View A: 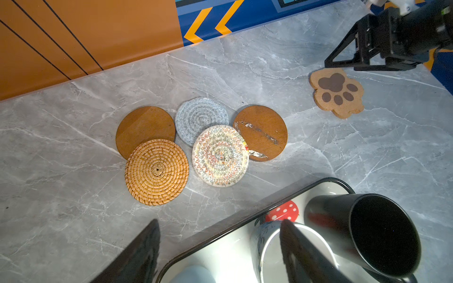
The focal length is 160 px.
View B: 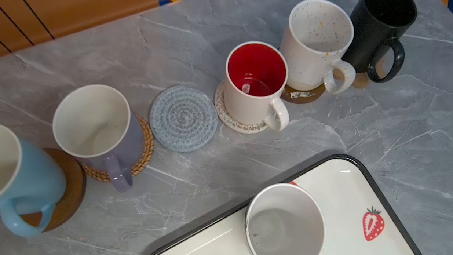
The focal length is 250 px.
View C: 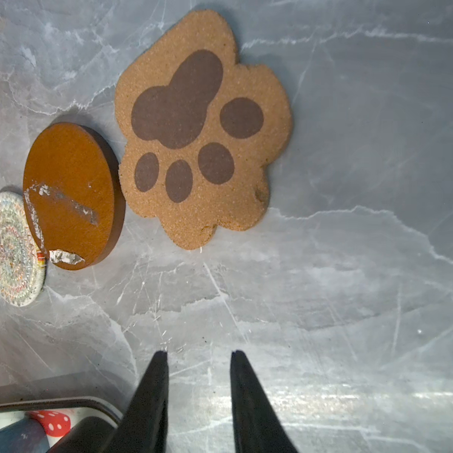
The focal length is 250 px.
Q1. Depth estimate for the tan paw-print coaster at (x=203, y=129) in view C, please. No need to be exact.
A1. 15 cm

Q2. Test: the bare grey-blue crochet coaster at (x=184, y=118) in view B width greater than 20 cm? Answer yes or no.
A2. no

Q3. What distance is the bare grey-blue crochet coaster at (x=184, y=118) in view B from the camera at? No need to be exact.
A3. 39 cm

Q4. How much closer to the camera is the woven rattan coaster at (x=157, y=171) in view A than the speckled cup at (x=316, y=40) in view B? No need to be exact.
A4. 12 cm

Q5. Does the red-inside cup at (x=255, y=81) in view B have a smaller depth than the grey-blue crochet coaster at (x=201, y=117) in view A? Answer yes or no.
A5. no

